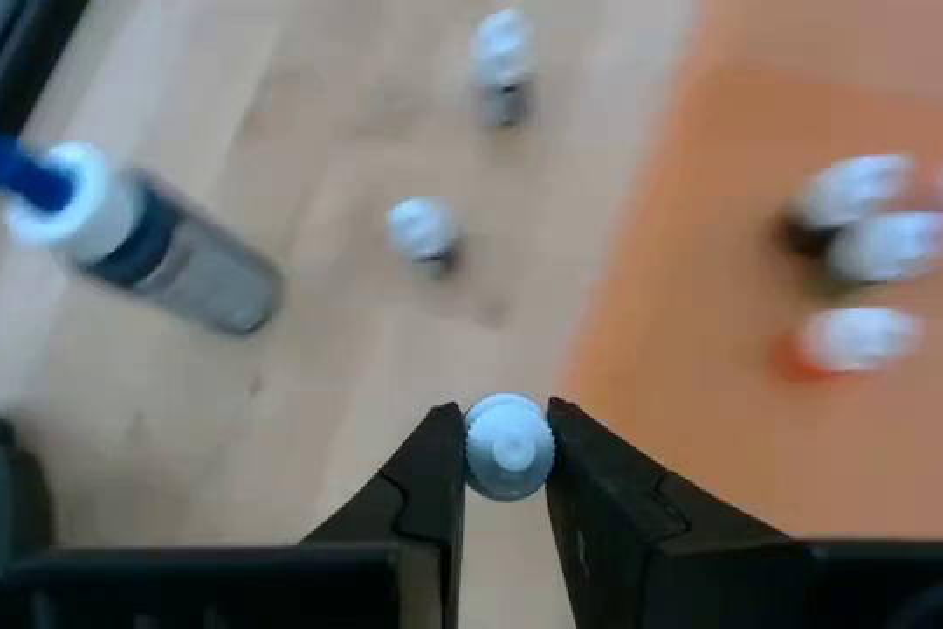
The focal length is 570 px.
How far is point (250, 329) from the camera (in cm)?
22.7
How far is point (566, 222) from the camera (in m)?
0.218
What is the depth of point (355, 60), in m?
0.252
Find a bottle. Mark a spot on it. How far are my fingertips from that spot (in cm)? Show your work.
Where the fingertips would meet: pixel (497, 419), depth ≈ 11.0 cm
Bottle: pixel (88, 210), depth ≈ 14.2 cm
Ahead = object depth - fingertip depth = 14.2 - 11.0 = 3.2 cm
Right of the fingertips ≈ -10.0 cm
Down from the fingertips ≈ -4.7 cm
Total distance = √(ahead² + right² + down²) = √(3.2² + (-10.0)² + (-4.7)²) = 11.5 cm
